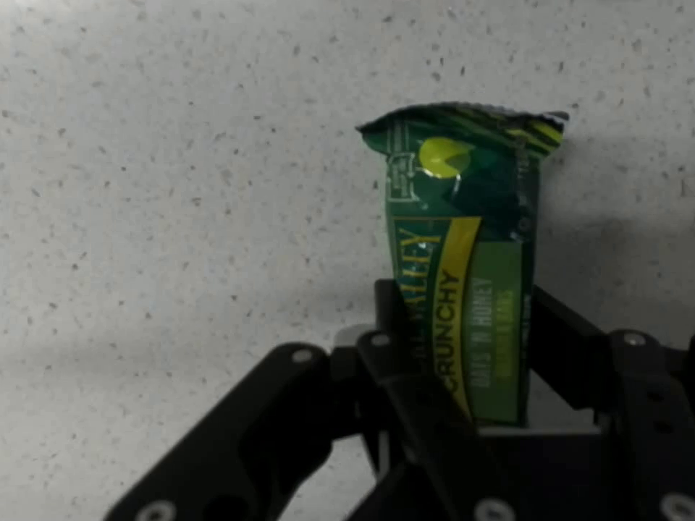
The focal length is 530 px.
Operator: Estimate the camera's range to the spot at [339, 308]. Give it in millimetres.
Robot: 196
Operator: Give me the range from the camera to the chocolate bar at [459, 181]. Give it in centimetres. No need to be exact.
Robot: 13
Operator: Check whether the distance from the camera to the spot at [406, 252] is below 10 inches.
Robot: Yep.
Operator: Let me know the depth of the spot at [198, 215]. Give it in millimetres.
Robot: 194
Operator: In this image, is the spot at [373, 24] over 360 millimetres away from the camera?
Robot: Nope.
